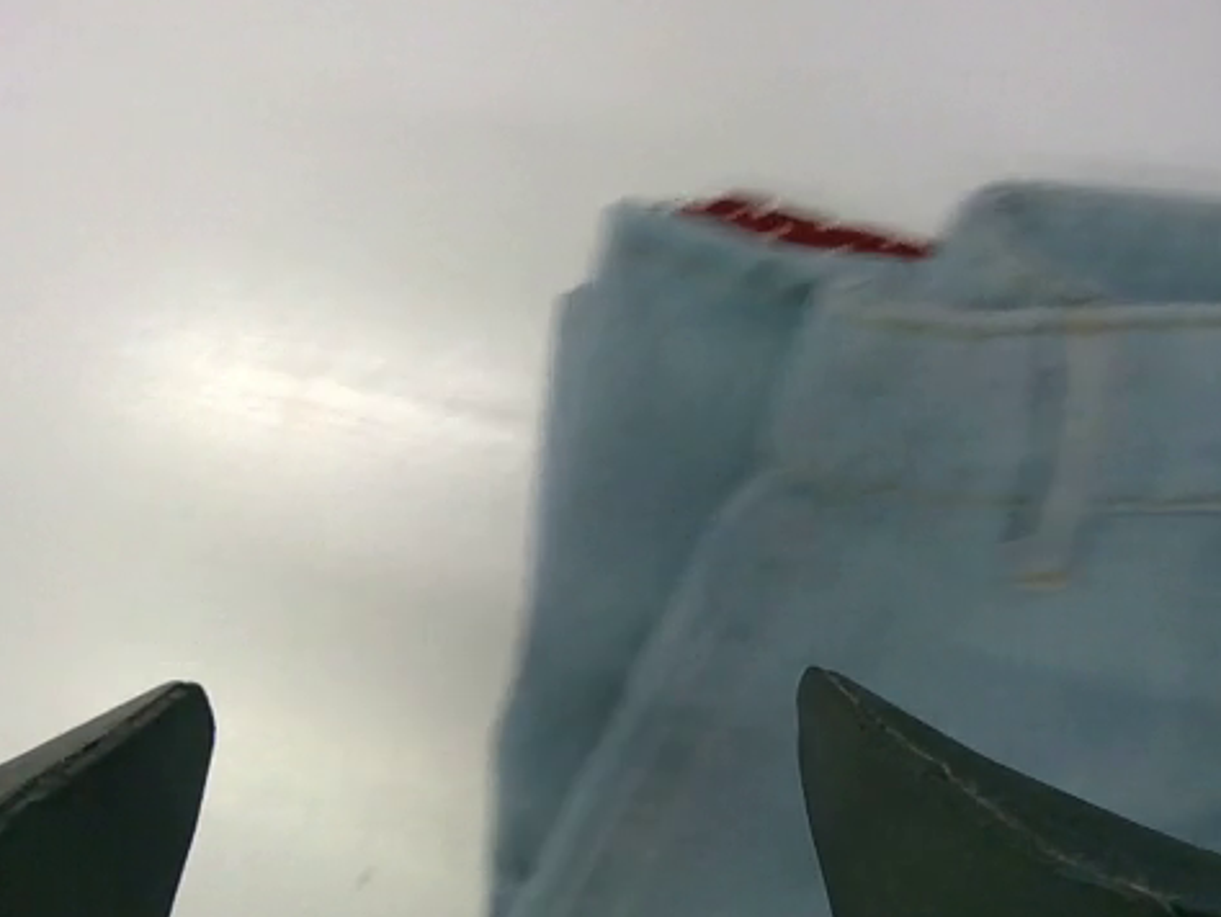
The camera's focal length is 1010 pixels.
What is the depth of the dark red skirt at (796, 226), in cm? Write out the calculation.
Real span: about 6.2 cm
Edges: (696, 202), (924, 257)
Apparent span = sqrt((924 - 696)^2 + (257 - 202)^2) = 235 px
Depth = focal length * real span / apparent span = 1010 * 6.2 / 235 = 26.6 cm
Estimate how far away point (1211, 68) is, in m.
0.247
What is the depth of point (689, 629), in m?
0.251
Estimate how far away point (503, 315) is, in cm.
29.1
